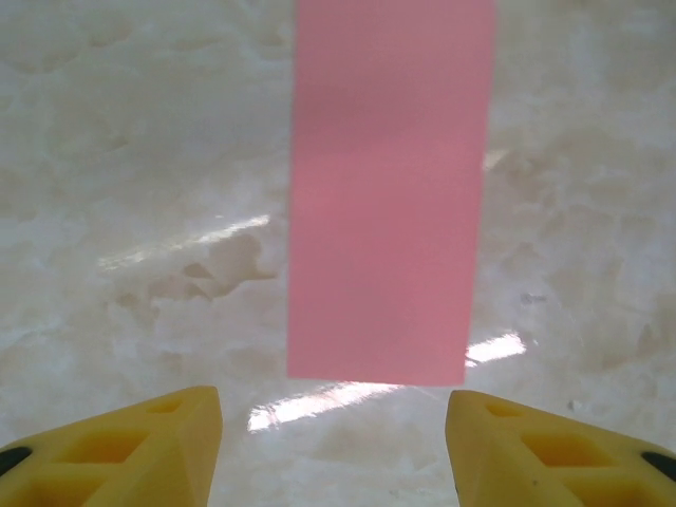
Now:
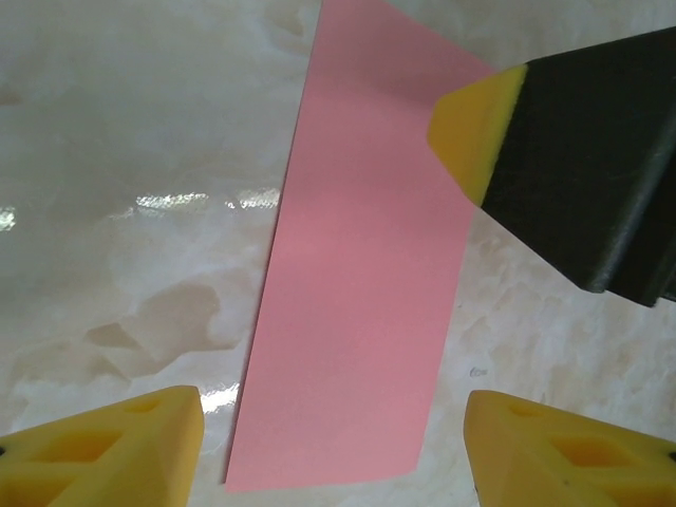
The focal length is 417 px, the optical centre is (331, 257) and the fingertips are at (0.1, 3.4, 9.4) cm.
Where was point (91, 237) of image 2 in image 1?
[172, 210]
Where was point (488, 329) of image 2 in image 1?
[537, 255]
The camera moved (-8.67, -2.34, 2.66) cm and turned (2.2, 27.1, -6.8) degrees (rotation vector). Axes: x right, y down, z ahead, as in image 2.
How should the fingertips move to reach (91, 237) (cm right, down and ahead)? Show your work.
Match in image 1: (172, 210)
Lens distortion: small
Corrected for the turn = (172, 210) rotated by (-2.2, -27.1, 6.8) degrees = (-119, 171)
Shift in x = -119 - 91 = -210 px
Pixels from centre = -119 - 331 = -450 px
Depth = (focal length * move right - pixels from centre * move ahead) / shift = (417 * (-8.67) - (-450) * 2.66) / (-210) = (-3615.39 - (-1197)) / (-210) = -2418.39 / (-210) = 11.5 cm
Right of the camera = (x - centre x) * depth / focal length = (91 - 331) * 11.5 / 417 = -6.6 cm
Down from the camera = (y - centre y) * depth / focal length = (237 - 257) * 11.5 / 417 = -0.6 cm
Offset = (right, down, depth) - fingertips = (-6.6, -0.6, 11.5) - (0.1, 3.4, 9.4) = (-6.7, -4.0, 2.1) cm
Would the fingertips close on that exact spot? no
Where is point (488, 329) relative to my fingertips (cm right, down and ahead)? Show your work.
Match in image 1: (537, 255)
Lens distortion: small
Corrected for the turn = (537, 255) rotated by (-2.2, -27.1, 6.8) degrees = (324, 281)
Shift in x = 324 - 488 = -164 px
Pixels from centre = 324 - 331 = -7 px
Depth = (focal length * move right - pixels from centre * move ahead) / shift = (417 * (-8.67) - (-7) * 2.66) / (-164) = (-3615.39 - (-18.62)) / (-164) = -3596.77 / (-164) = 21.9 cm
Right of the camera = (x - centre x) * depth / focal length = (488 - 331) * 21.9 / 417 = 8.2 cm
Down from the camera = (y - centre y) * depth / focal length = (329 - 257) * 21.9 / 417 = 3.8 cm
Offset = (right, down, depth) - fingertips = (8.2, 3.8, 21.9) - (0.1, 3.4, 9.4) = (8.1, 0.4, 12.5) cm
Would the fingertips close on that exact spot? no
